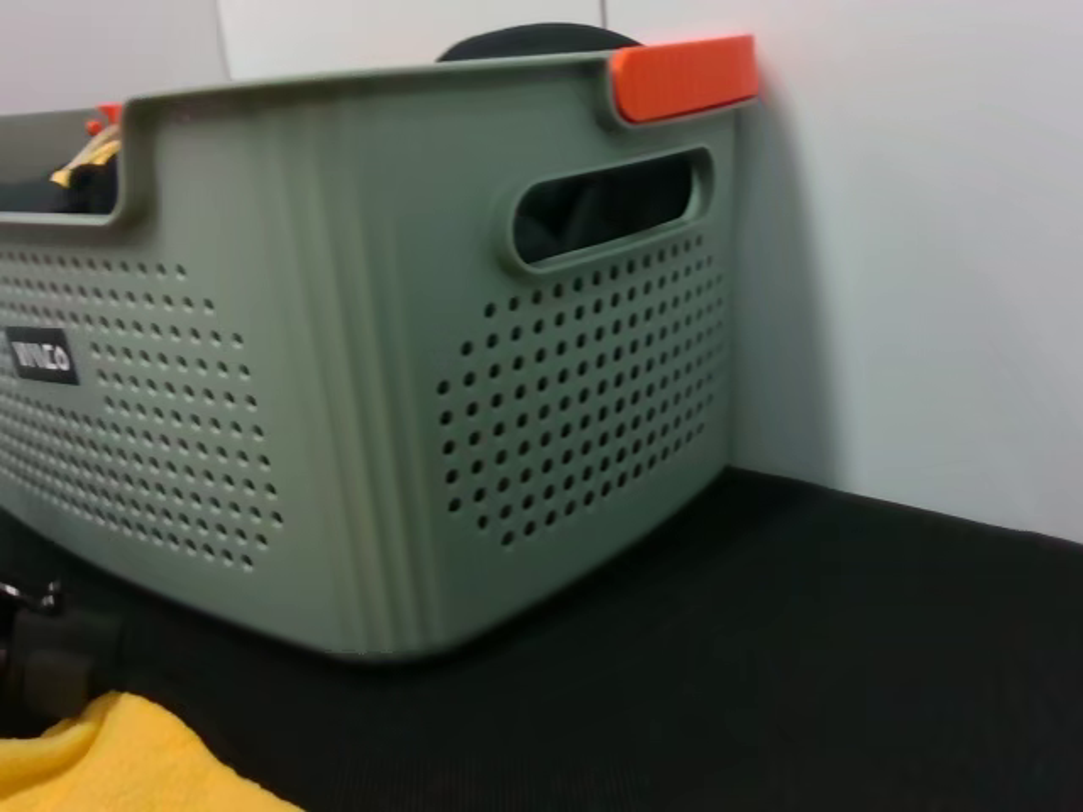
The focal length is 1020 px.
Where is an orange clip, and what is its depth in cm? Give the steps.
Position in the image: (681, 76)
Opposite edges: (679, 43), (689, 113)
Size in pixels = √((689 − 679)² + (113 − 43)²) = 71 px
Actual size ≈ 2.7 cm
Distance from the camera = focal length × actual size ÷ size in pixels = 1020 × 2.7 ÷ 71 = 38.8 cm
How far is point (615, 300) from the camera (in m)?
0.42
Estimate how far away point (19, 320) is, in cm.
43.1
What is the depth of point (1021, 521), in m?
0.48
